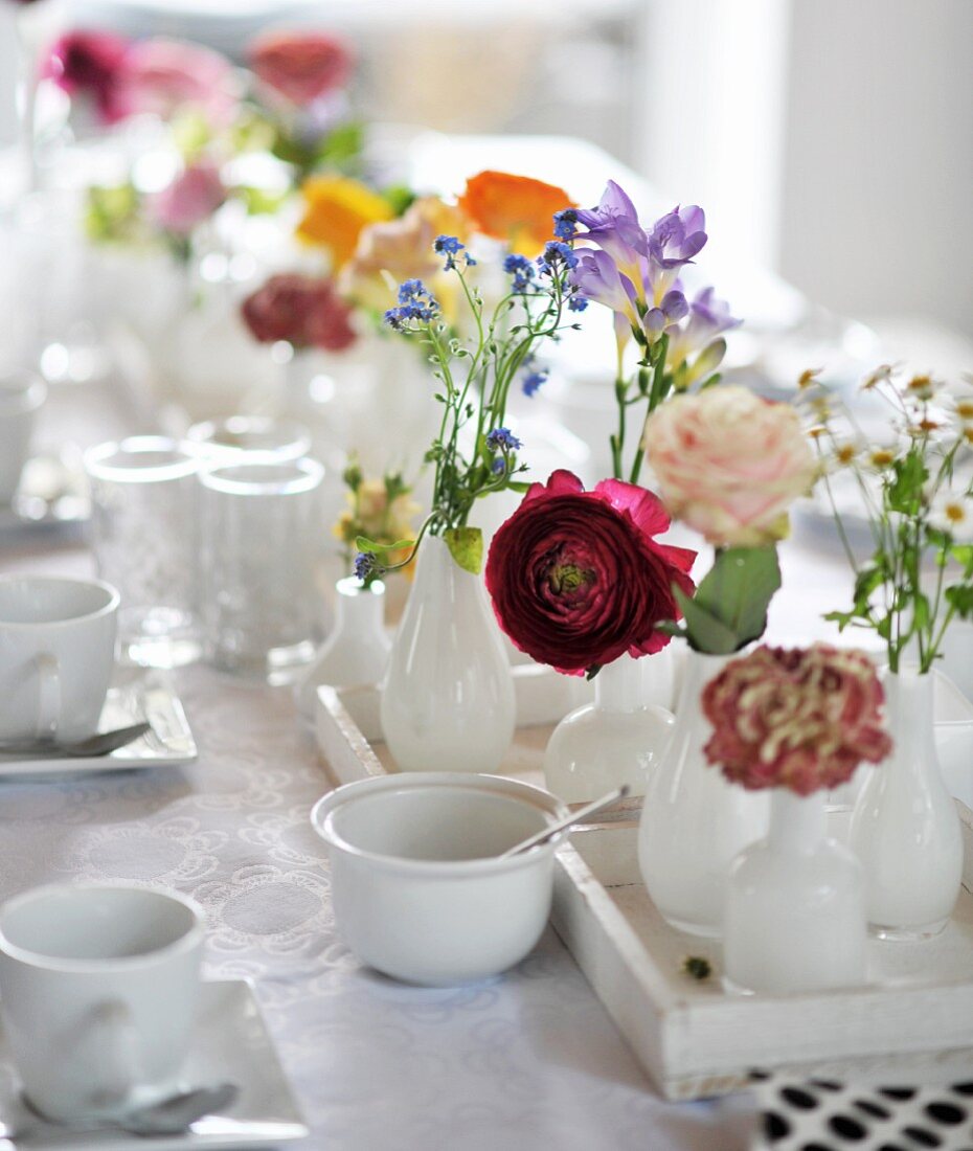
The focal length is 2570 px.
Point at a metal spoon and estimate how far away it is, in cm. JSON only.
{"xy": [140, 1118], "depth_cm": 97.7}
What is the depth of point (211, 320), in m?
2.05
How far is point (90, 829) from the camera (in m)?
1.25
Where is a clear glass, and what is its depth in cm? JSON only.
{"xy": [149, 544], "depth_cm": 153.9}
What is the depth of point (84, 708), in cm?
130.3
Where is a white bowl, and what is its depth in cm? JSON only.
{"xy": [437, 873], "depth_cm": 105.5}
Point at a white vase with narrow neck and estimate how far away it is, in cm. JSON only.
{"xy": [695, 816], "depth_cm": 108.8}
